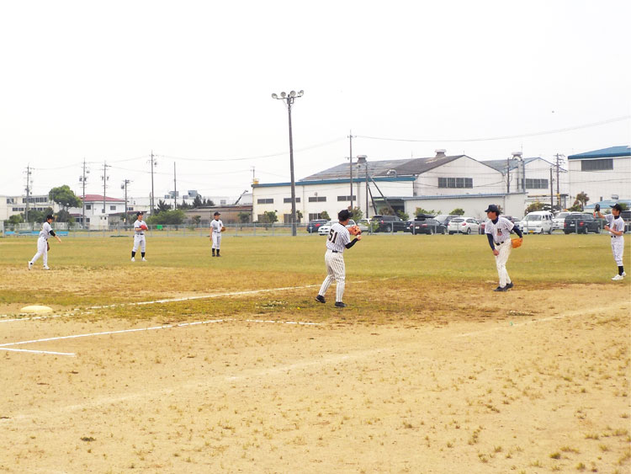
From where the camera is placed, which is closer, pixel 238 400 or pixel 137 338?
pixel 238 400

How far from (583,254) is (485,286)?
52.8ft

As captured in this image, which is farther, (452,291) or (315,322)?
(452,291)

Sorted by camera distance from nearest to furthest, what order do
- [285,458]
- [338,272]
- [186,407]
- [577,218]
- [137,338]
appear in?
[285,458] → [186,407] → [137,338] → [338,272] → [577,218]

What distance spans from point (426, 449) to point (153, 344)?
6.13 meters

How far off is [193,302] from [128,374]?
774 centimetres

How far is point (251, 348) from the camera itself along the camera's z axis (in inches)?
436

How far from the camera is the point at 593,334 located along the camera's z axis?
11734 mm

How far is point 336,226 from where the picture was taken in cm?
1566

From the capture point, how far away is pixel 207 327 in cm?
1310

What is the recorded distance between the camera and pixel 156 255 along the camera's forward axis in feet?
126

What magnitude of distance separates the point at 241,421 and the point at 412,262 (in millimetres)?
23979

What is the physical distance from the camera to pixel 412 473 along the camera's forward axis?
5676mm

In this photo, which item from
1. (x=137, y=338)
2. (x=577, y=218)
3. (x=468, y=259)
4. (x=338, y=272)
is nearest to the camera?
(x=137, y=338)

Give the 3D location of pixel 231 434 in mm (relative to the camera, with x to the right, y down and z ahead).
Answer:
(-734, 1733, 6664)

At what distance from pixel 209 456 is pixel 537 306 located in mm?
11130

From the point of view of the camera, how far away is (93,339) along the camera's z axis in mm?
11836

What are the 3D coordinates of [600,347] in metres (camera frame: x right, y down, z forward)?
(3.98, 1.54, 10.62)

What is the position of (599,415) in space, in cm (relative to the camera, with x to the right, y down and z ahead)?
(265, 166, 709)

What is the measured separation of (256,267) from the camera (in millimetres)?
28672

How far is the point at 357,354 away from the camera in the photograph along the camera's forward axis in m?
10.5

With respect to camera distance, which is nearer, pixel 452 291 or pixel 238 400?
pixel 238 400

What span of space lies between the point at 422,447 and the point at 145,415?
274 cm
